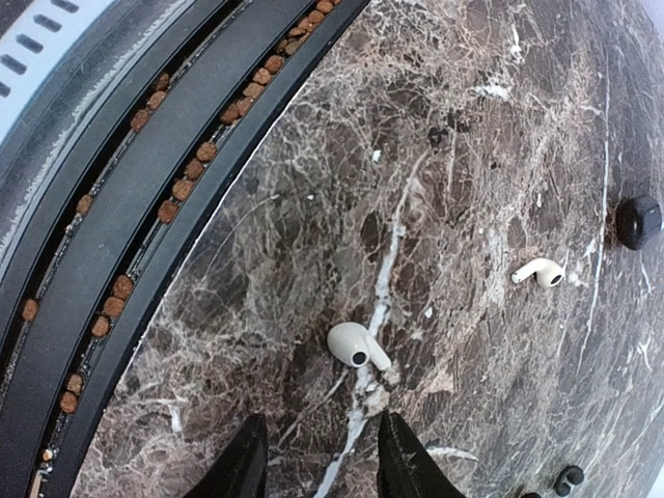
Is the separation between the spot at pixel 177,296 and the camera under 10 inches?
yes
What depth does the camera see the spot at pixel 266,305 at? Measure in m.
around 0.129 metres
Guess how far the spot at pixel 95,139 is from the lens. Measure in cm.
around 10.7 centimetres
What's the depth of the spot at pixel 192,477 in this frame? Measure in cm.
around 11.8 centimetres
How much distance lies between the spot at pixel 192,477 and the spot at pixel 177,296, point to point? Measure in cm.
around 7.7 centimetres
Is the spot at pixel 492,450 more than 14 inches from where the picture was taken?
no
